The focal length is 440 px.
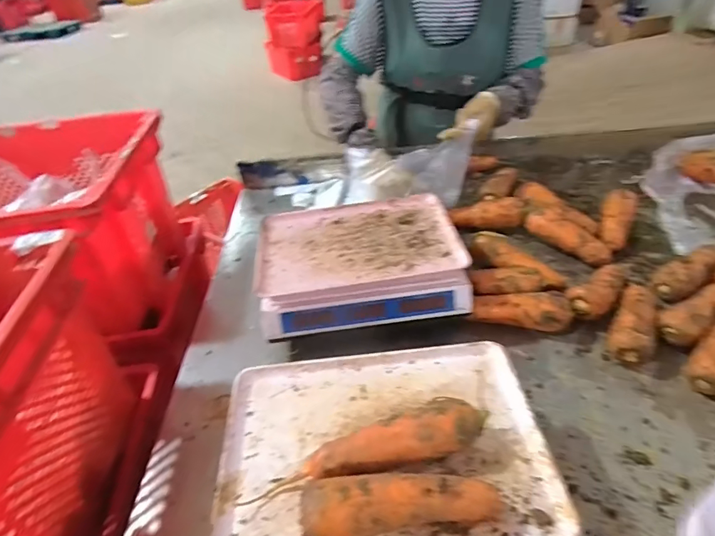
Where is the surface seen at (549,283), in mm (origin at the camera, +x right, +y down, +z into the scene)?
(328, 26, 751)

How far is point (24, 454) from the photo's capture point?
1.623 ft

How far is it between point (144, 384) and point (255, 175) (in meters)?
0.622

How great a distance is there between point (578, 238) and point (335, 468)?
2.249 ft

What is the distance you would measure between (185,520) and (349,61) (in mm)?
1003

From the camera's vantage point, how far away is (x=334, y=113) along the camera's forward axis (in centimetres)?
107.7

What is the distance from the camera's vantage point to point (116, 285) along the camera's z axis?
842mm

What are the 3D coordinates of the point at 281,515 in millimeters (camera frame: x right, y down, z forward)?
(-73, 239, 423)

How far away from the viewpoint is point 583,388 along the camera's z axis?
0.649m

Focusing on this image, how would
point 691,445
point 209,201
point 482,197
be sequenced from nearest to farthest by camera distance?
point 691,445 < point 482,197 < point 209,201

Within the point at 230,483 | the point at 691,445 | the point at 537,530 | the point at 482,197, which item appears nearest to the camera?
the point at 537,530

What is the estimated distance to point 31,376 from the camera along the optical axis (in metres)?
0.507

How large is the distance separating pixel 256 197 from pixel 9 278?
63.6 centimetres

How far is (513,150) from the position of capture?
1.289 meters

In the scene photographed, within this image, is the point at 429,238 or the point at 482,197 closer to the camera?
the point at 429,238

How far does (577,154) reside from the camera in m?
1.278

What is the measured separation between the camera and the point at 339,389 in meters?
0.529

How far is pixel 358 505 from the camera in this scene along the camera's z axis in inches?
14.84

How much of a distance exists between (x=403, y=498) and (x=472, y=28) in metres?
0.995

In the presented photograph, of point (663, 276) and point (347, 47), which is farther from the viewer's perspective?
point (347, 47)

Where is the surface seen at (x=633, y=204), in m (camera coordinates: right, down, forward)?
(0.575, -0.132, 0.915)

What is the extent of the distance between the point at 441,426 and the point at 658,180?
0.941m
